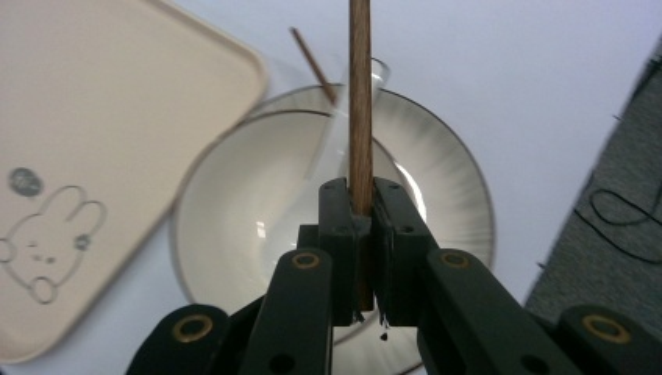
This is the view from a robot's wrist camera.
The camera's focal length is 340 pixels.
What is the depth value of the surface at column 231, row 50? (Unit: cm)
27.4
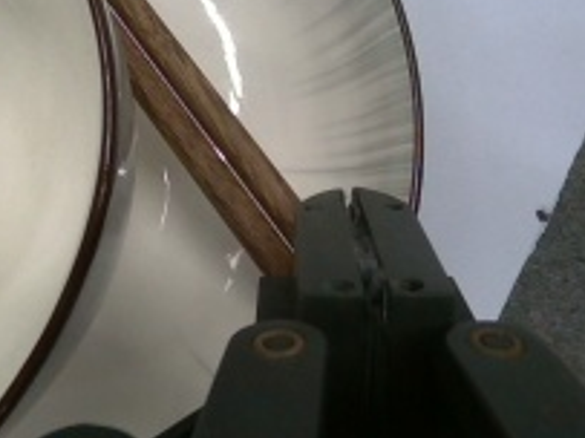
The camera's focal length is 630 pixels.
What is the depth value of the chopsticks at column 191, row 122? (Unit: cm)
11.2
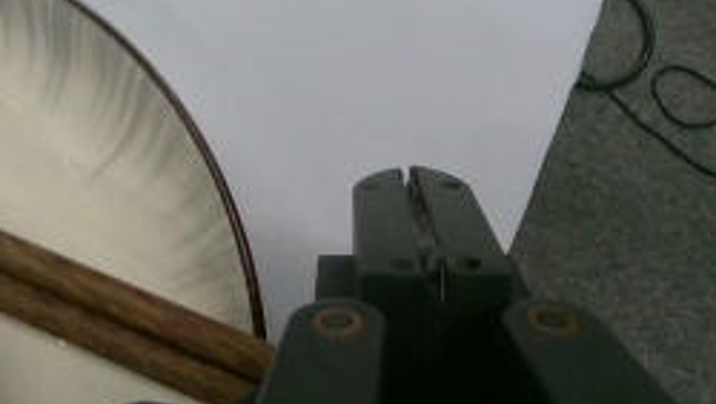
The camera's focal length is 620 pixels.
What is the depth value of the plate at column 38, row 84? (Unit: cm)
13.6
